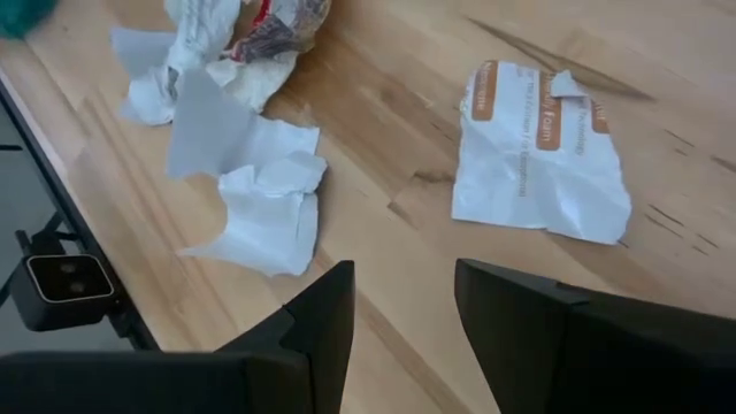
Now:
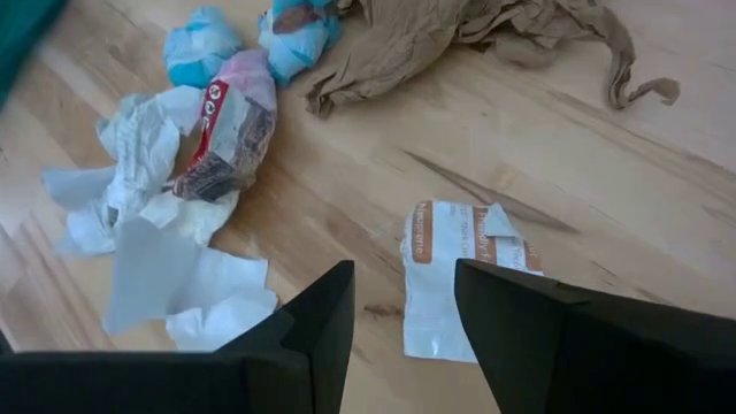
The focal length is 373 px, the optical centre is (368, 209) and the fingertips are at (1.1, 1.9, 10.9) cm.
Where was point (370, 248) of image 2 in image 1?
[426, 117]
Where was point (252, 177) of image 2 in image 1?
[311, 42]
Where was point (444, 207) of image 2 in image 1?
[510, 67]
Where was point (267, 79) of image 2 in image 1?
out of view
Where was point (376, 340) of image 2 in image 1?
[424, 207]
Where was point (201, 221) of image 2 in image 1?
[258, 86]
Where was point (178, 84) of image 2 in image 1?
out of view
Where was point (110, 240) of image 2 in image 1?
[169, 110]
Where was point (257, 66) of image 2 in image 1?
out of view
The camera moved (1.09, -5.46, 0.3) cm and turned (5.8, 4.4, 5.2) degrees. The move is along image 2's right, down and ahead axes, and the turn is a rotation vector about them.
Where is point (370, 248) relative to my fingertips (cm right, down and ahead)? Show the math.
Match in image 1: (426, 117)
Lens distortion: small
Corrected for the turn = (426, 117) rotated by (-5.8, -4.4, -5.2) degrees = (389, 153)
Shift in y = 153 - 248 = -95 px
Pixels from centre = 153 - 209 = -56 px
Depth = (focal length * move down - pixels from centre * move ahead) / shift = (373 * (-5.46) - (-56) * 0.3) / (-95) = (-2036.58 - (-16.8)) / (-95) = -2019.78 / (-95) = 21.3 cm
Right of the camera = (x - centre x) * depth / focal length = (370 - 368) * 21.3 / 373 = 0.1 cm
Down from the camera = (y - centre y) * depth / focal length = (248 - 209) * 21.3 / 373 = 2.2 cm
Offset = (right, down, depth) - fingertips = (0.1, 2.2, 21.3) - (1.1, 1.9, 10.9) = (-1.0, 0.3, 10.4) cm
Between the fingers? no
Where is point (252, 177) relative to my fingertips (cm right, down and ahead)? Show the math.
Match in image 1: (311, 42)
Lens distortion: small
Corrected for the turn = (311, 42) rotated by (-5.8, -4.4, -5.2) degrees = (271, 90)
Shift in y = 90 - 177 = -87 px
Pixels from centre = 90 - 209 = -119 px
Depth = (focal length * move down - pixels from centre * move ahead) / shift = (373 * (-5.46) - (-119) * 0.3) / (-87) = (-2036.58 - (-35.7)) / (-87) = -2000.88 / (-87) = 23.0 cm
Right of the camera = (x - centre x) * depth / focal length = (252 - 368) * 23.0 / 373 = -7.2 cm
Down from the camera = (y - centre y) * depth / focal length = (177 - 209) * 23.0 / 373 = -2.0 cm
Offset = (right, down, depth) - fingertips = (-7.2, -2.0, 23.0) - (1.1, 1.9, 10.9) = (-8.3, -3.9, 12.1) cm
Between the fingers? no
